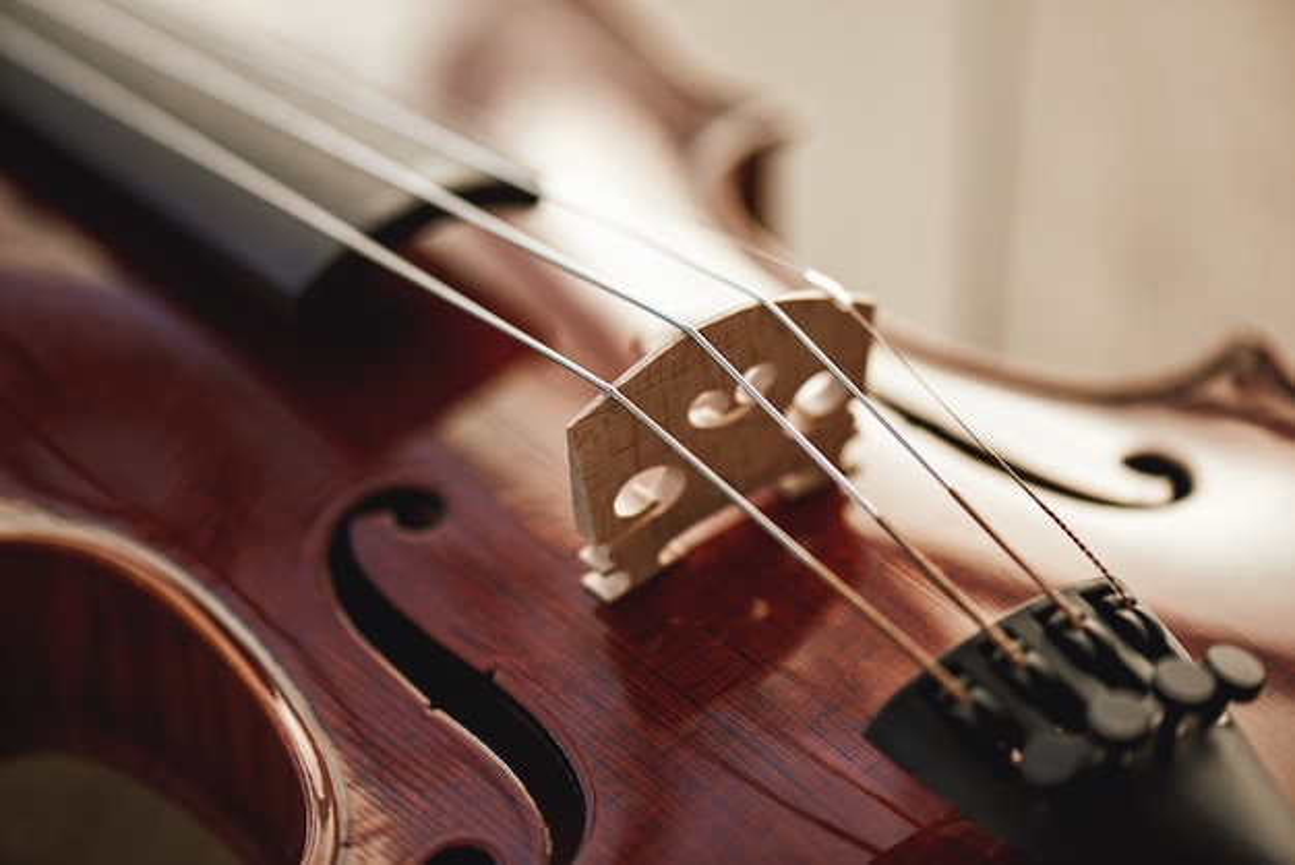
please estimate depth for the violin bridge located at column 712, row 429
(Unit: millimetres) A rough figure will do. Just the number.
211

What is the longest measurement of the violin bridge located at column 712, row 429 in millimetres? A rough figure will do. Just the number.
40

